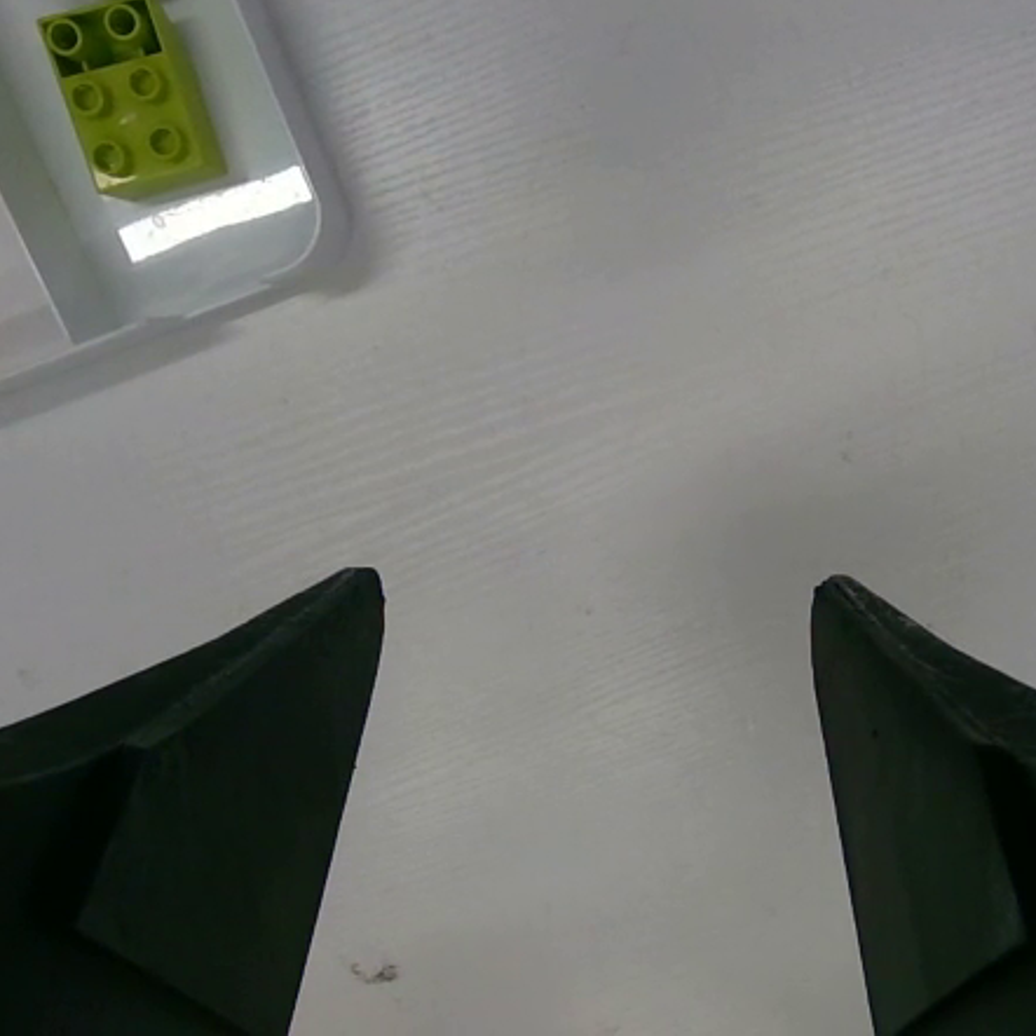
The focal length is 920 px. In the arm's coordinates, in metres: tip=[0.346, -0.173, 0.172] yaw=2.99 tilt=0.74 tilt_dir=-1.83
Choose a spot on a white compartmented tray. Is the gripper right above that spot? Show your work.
White compartmented tray: pixel (41, 273)
Going straight down, the gripper lands at: (562, 473)
Gap right in the image ≈ -0.143 m
Gap up in the image ≈ 0.060 m
Image right, in the arm's axes = (cos(yaw), sin(yaw)) = (cos(2.99), sin(2.99)) = (-0.989, 0.151)
Image up, in the arm's axes = (-sin(yaw), cos(yaw)) = (-0.151, -0.989)
Move = gap right × image right + gap up × image up = -0.143 × (-0.989, 0.151) + 0.060 × (-0.151, -0.989) = (0.132, -0.081) m
Goal = tip + move = (0.346, -0.173) + (0.132, -0.081) = (0.478, -0.254) m
Distance to move = √(0.132² + (-0.081)²) = 0.155 m
Lined up (within 0.02 m)? 0.155 ≥ 0.02, so no
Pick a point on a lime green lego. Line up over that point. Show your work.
Lime green lego: pixel (130, 85)
Going straight down, the gripper lands at: (562, 473)
Gap right in the image ≈ -0.118 m
Gap up in the image ≈ 0.110 m
Image right, in the arm's axes = (cos(yaw), sin(yaw)) = (cos(2.99), sin(2.99)) = (-0.989, 0.151)
Image up, in the arm's axes = (-sin(yaw), cos(yaw)) = (-0.151, -0.989)
Move = gap right × image right + gap up × image up = -0.118 × (-0.989, 0.151) + 0.110 × (-0.151, -0.989) = (0.100, -0.127) m
Goal = tip + move = (0.346, -0.173) + (0.100, -0.127) = (0.446, -0.300) m
Distance to move = √(0.100² + (-0.127)²) = 0.162 m
Lined up before the move (within 0.02 m)? 0.162 ≥ 0.02, so no
